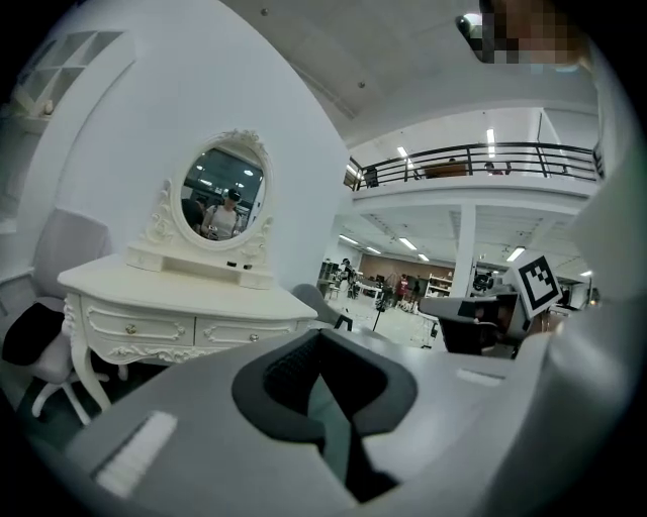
> Estimate the true distance between the point at (248,227) and the point at (299,212). Reply in plain English.
Straight line: 38.1 centimeters.
> am i right that the point at (270,234) is further from camera than the point at (430,218)
no
> What depth would a depth sensor at the camera report for the point at (431,163)? Reply in plain English.
It's roughly 270.3 centimeters from the lens.
> farther from camera: the point at (418,338) than the point at (317,188)?
yes
> is the point at (248,227) nearer to camera compared to the point at (299,212)
yes
